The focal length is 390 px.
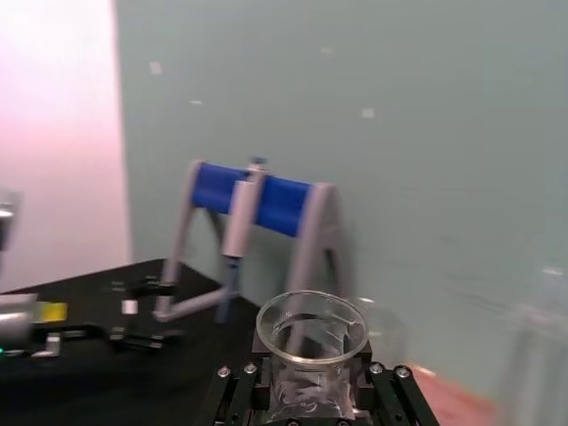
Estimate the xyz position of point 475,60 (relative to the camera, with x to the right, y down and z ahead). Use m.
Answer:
(0.200, -0.159, 0.396)

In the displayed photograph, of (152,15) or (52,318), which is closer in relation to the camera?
(52,318)

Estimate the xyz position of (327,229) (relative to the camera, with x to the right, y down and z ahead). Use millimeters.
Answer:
(53, 20, 465)

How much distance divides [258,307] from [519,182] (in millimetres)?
493

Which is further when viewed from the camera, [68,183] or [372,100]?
[68,183]

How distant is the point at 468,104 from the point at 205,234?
0.596 meters

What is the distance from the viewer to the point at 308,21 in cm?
55.1

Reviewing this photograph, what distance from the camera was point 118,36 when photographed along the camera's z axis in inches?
39.33

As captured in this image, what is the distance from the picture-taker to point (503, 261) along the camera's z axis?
15.81 inches

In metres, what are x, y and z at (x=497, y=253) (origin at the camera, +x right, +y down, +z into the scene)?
(0.228, 0.043, 0.405)

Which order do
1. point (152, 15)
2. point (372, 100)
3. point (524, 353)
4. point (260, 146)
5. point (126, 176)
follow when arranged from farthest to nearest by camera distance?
point (126, 176), point (152, 15), point (260, 146), point (372, 100), point (524, 353)

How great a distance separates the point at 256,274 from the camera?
72.9 centimetres

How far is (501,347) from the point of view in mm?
413

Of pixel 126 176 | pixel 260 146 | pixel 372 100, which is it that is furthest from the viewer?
pixel 126 176

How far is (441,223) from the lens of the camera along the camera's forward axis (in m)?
0.448

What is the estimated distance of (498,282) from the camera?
0.408 metres

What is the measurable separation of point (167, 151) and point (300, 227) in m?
0.543

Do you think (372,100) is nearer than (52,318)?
No

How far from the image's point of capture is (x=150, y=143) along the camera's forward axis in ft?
3.159

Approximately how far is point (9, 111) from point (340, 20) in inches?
32.35

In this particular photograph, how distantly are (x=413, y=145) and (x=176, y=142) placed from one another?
57.3cm

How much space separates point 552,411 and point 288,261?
40.2 cm

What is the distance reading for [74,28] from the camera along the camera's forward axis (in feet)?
3.123
